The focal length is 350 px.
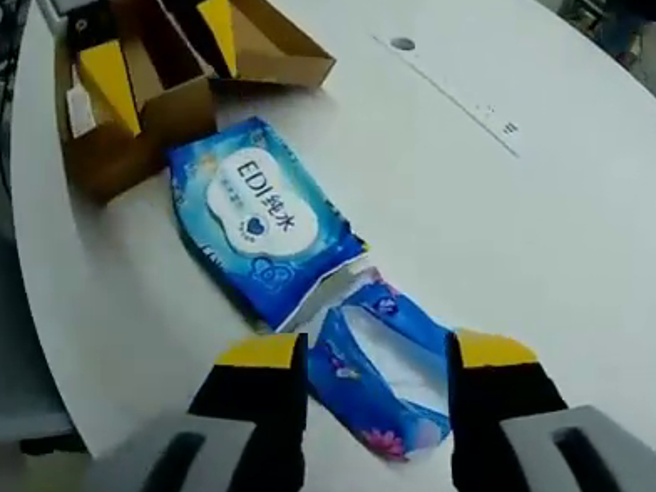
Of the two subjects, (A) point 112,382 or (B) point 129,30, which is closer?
(A) point 112,382

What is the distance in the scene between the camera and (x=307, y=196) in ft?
0.981

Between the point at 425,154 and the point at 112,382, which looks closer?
the point at 112,382

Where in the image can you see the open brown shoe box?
(178,121)

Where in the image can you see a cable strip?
(467, 102)

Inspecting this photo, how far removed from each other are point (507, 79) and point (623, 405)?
0.503 metres

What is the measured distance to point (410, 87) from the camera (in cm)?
42.4

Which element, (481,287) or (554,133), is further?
(554,133)

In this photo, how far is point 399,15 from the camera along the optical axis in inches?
20.15

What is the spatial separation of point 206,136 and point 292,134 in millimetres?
94

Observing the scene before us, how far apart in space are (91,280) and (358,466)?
0.925 feet

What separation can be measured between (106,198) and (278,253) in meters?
0.202

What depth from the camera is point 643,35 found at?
1472mm

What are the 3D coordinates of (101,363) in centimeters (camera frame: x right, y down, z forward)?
(-20.2, 11.3, 25.4)

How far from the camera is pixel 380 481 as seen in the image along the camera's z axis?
23.6 cm

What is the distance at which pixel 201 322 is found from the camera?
28.2 centimetres

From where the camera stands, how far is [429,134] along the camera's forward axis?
1.280ft

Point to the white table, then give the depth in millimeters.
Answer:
(541, 205), 360 millimeters

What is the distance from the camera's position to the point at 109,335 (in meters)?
0.266

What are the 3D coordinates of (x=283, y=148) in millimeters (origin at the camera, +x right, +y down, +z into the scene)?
(-42, -89, 316)
